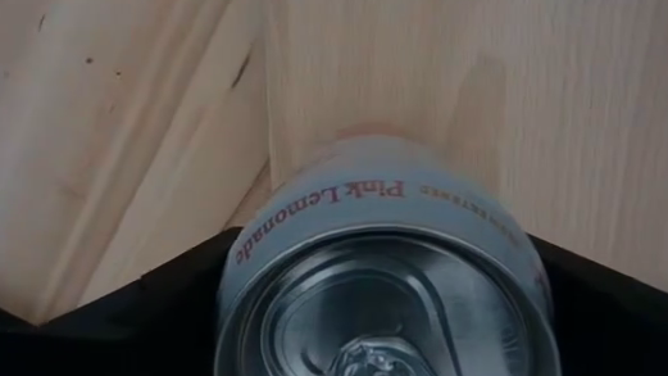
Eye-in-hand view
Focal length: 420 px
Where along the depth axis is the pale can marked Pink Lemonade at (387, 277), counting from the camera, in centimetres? 7.4 cm
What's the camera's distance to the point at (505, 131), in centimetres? 19.3 cm
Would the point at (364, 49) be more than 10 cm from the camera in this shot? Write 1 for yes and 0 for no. 1
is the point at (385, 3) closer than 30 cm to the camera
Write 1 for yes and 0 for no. 1
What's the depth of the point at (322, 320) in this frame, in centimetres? 7.7 cm
